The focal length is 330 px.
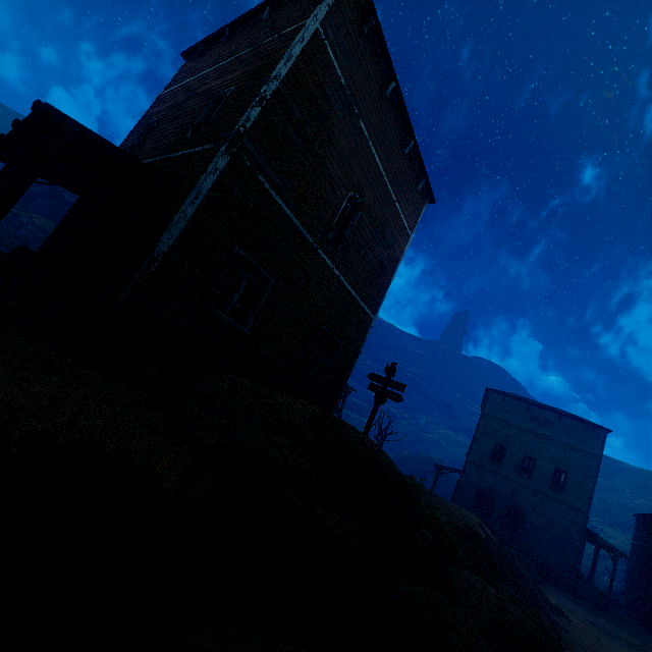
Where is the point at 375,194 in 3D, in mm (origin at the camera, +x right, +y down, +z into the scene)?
(1686, -4502, 11125)

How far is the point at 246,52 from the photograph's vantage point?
30.6ft

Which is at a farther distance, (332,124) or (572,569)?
(572,569)

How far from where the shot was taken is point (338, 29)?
8383 millimetres

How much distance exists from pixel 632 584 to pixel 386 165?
35.4 m

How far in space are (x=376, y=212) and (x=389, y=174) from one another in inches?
58.8

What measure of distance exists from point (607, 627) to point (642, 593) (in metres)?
9.31

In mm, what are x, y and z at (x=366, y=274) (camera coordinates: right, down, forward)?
(1447, -1849, 11719)

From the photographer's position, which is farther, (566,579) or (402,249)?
(566,579)

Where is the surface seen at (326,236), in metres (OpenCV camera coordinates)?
(0.02, -2.64, 9.66)

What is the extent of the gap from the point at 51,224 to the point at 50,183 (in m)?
20.8

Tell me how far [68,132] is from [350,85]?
23.1 ft

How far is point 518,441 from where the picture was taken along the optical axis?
998 inches

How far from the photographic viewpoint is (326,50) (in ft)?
27.0

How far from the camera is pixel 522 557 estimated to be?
66.0 feet

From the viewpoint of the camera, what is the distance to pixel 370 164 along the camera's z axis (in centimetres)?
1059

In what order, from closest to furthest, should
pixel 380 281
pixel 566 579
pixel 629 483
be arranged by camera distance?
pixel 380 281 < pixel 566 579 < pixel 629 483

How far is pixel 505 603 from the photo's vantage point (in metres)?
5.82

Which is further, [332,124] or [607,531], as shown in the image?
[607,531]

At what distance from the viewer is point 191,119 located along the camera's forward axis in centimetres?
899

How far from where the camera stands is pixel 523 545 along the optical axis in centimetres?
2281

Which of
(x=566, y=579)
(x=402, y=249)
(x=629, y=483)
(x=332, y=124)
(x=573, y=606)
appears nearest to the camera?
(x=332, y=124)

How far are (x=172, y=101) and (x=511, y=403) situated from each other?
1146 inches
